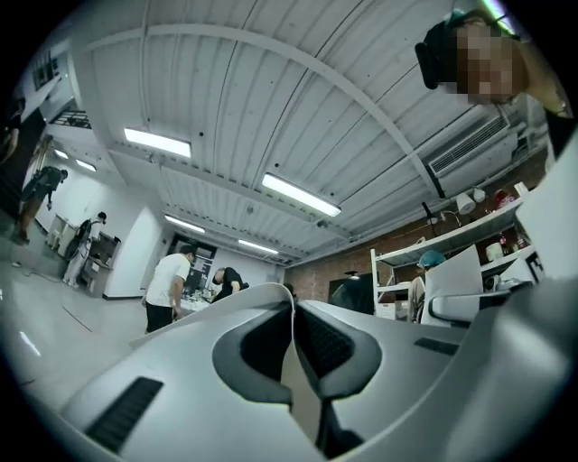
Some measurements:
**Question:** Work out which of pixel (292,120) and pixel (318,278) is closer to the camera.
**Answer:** pixel (292,120)

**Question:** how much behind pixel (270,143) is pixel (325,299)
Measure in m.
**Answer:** 1.76 metres

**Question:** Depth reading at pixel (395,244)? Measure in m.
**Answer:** 2.17 metres

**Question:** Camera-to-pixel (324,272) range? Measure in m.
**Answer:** 3.76 metres

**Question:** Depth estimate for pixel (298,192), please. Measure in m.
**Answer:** 1.78 metres

